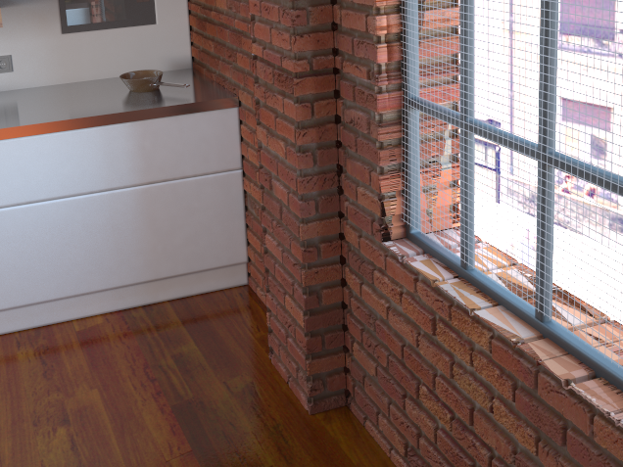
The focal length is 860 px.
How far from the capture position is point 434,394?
247 cm

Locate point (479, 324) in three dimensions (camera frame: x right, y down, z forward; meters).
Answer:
(0.40, 0.21, 2.16)

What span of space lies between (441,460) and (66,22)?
257cm

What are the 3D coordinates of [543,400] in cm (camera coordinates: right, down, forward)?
(49, 35, 199)

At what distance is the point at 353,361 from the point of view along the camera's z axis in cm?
296

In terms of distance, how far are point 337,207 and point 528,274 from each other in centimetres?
68

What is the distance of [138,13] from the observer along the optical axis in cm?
399

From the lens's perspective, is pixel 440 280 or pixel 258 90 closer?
pixel 440 280

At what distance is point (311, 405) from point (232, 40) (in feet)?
4.88

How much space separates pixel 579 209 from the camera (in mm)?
6516

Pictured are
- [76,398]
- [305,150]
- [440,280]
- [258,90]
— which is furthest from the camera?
[76,398]

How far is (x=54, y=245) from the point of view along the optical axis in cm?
349

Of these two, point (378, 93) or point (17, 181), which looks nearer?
point (378, 93)

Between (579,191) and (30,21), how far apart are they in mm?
4235

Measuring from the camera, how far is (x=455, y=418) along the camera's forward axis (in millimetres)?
2386

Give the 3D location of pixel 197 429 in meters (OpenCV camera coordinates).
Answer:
(-0.38, 0.63, 2.95)

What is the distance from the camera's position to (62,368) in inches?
130

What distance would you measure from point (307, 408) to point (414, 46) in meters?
1.35

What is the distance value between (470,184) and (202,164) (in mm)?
1641

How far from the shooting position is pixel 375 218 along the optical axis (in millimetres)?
2591

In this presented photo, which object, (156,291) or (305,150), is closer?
(305,150)

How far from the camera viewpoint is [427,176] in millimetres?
2541

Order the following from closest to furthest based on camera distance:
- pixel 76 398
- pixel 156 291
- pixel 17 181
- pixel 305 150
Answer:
1. pixel 305 150
2. pixel 76 398
3. pixel 17 181
4. pixel 156 291
